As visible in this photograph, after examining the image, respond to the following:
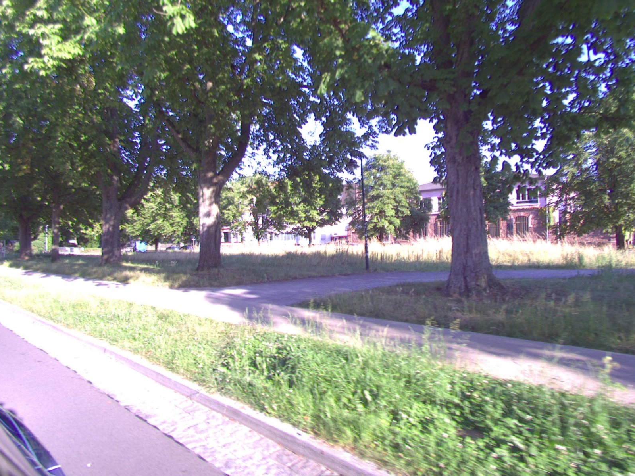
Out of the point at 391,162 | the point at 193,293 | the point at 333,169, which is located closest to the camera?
the point at 193,293

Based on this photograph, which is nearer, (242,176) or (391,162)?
(242,176)

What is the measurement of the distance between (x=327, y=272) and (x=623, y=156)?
21.6 m

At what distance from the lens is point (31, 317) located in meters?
8.50

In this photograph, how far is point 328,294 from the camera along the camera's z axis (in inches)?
363

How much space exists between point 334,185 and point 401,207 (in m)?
23.6

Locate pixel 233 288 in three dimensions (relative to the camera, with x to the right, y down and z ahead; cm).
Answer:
(-243, 142, 1166)

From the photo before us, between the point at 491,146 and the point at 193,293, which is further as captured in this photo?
the point at 193,293

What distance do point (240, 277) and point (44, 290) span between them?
5881mm

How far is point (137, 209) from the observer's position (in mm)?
26742

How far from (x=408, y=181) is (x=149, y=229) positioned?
45897 mm

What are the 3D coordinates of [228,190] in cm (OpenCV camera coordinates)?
(-413, -214, 1857)

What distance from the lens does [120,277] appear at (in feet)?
52.3

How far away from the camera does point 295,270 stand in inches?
574

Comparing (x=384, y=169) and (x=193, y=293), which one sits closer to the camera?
(x=193, y=293)

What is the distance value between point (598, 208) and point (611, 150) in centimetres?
531

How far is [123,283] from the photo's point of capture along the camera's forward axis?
1458 cm

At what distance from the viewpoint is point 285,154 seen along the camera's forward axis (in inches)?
579

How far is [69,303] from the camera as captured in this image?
9053 millimetres

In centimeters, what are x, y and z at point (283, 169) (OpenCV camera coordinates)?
(-149, -300, 1792)

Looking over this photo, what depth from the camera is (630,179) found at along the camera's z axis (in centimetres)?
2280

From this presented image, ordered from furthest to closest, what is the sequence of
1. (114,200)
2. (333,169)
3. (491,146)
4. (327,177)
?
(114,200) → (333,169) → (327,177) → (491,146)

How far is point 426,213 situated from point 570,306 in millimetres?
35016
